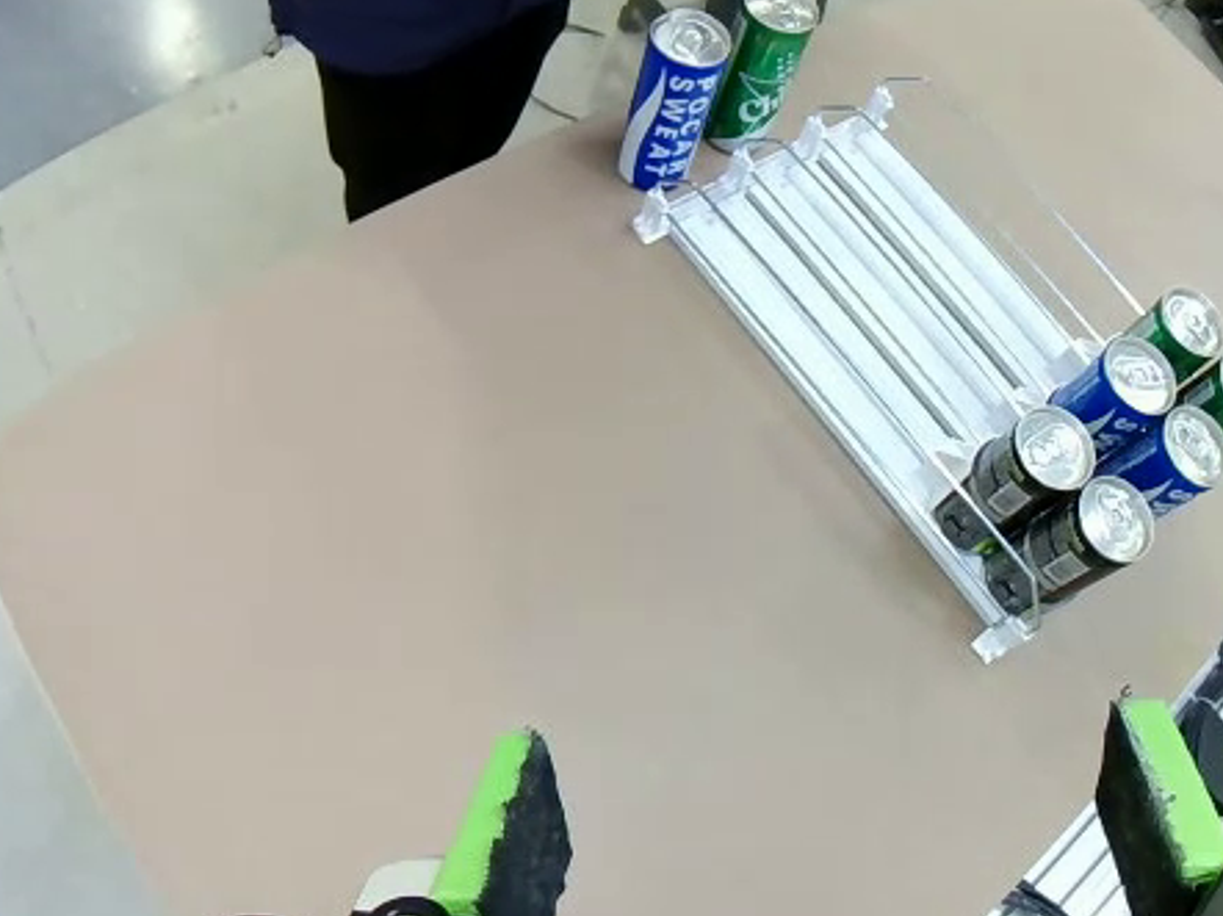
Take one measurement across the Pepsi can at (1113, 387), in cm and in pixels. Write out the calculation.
Physical size ≈ 4.9 cm
Edges: (1093, 364), (1149, 426)
Apparent size = √((1149 − 1093)² + (426 − 364)²) = 84 px
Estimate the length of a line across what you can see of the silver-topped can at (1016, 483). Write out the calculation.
Physical size ≈ 4.8 cm
Edges: (991, 442), (1034, 513)
Apparent size = √((1034 − 991)² + (513 − 442)²) = 83 px
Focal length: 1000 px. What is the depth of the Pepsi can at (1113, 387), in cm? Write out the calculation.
Distance = focal length × physical size / apparent size = 1000 × 4.9 / 84 = 58.3 cm
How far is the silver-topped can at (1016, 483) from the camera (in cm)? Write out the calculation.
Distance = focal length × physical size / apparent size = 1000 × 4.8 / 83 = 57.8 cm
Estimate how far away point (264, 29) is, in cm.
172.0
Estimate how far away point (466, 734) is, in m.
0.519
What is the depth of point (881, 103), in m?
0.757
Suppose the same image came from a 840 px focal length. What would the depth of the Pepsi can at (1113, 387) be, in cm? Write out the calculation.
Distance = focal length × physical size / apparent size = 840 × 4.9 / 84 = 49.0 cm
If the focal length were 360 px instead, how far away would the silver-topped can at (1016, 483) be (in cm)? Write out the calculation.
Distance = focal length × physical size / apparent size = 360 × 4.8 / 83 = 20.8 cm
